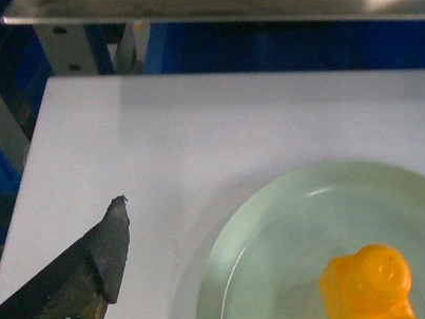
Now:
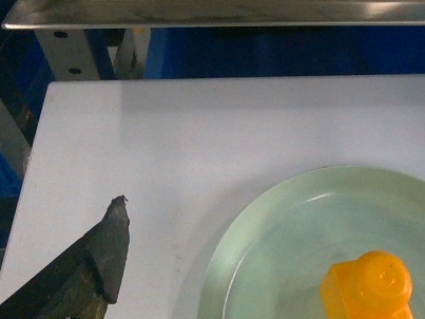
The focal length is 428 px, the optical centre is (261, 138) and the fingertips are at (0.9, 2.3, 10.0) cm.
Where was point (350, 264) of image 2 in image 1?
[349, 258]
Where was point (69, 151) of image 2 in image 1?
[67, 146]
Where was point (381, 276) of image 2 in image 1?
[380, 269]
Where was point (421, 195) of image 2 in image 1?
[421, 190]
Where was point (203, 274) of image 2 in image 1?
[202, 268]
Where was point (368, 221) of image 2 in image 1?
[368, 215]
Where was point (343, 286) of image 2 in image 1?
[342, 280]
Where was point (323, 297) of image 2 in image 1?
[322, 291]
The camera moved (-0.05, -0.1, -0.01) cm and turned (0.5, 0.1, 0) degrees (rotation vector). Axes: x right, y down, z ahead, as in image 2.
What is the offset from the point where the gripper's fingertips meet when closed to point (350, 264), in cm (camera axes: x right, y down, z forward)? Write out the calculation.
In image 1: (349, 258)
Lens distortion: small
With the camera's turn undone = (349, 258) rotated by (-0.5, -0.1, 0) degrees = (348, 262)
Parallax in x = 348 − 350 = -2 px, too small to triangulate
Estimated depth ≈ 19.3 cm
Right of the camera = (x − centre x) × depth ÷ focal length = (350 − 261) × 19.3 ÷ 428 = 4.0 cm
Down from the camera = (y − centre y) × depth ÷ focal length = (264 − 138) × 19.3 ÷ 428 = 5.7 cm
From the fingertips = (right, down, depth) − fingertips = (4.0, 5.7, 19.3) − (0.9, 2.3, 10.0) = (3.1, 3.4, 9.3) cm
If I closed now, would that point be between the fingertips? no
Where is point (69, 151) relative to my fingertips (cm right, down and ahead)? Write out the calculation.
In image 1: (67, 146)
Lens distortion: small
With the camera's turn undone = (67, 146) rotated by (-0.5, -0.1, 0) degrees = (66, 150)
Parallax in x = 66 − 69 = -3 px, too small to triangulate
Estimated depth ≈ 28.0 cm
Right of the camera = (x − centre x) × depth ÷ focal length = (69 − 261) × 28.0 ÷ 428 = -12.6 cm
Down from the camera = (y − centre y) × depth ÷ focal length = (151 − 138) × 28.0 ÷ 428 = 0.9 cm
From the fingertips = (right, down, depth) − fingertips = (-12.6, 0.9, 28.0) − (0.9, 2.3, 10.0) = (-13.5, -1.4, 18.0) cm
If I closed now, would that point be between the fingertips? no
